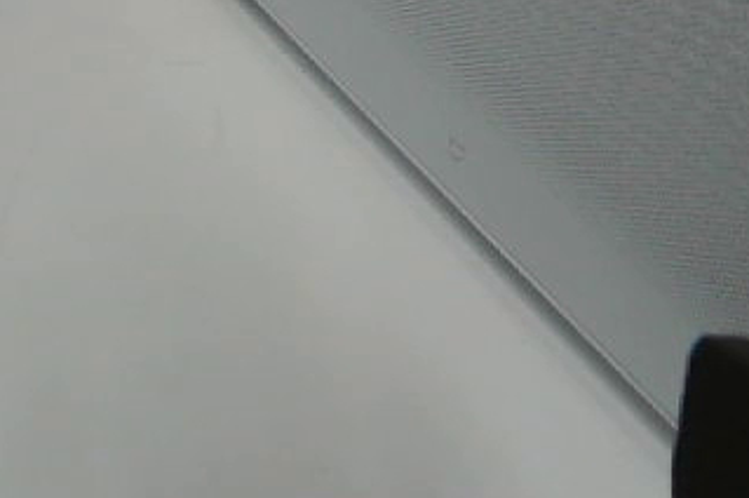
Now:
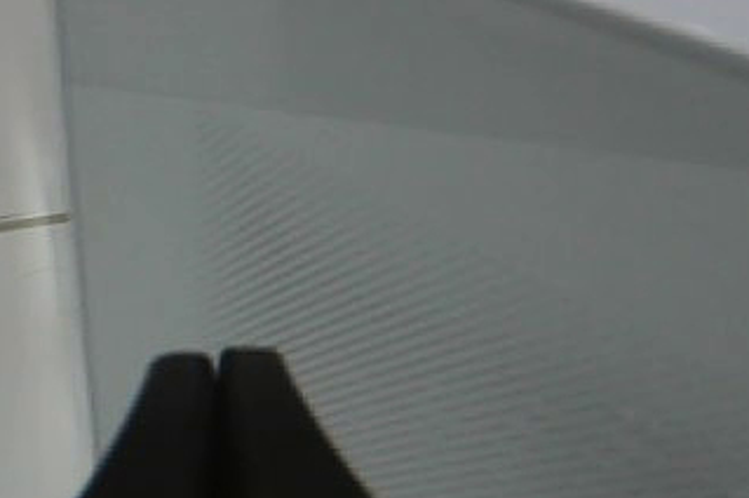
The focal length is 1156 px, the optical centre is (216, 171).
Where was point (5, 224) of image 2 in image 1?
out of view
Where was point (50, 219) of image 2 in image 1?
out of view
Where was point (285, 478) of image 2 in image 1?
on the gripper
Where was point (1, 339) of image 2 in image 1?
out of view
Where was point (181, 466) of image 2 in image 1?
on the gripper
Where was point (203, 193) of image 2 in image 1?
out of view
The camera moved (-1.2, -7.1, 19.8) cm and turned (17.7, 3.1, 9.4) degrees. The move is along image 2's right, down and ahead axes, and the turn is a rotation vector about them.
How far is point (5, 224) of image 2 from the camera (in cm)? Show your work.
Same point in image 1: out of view, so can't triangulate
Depth ≈ 57.3 cm
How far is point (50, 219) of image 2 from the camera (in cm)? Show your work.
Same point in image 1: out of view, so can't triangulate
Depth ≈ 57.5 cm
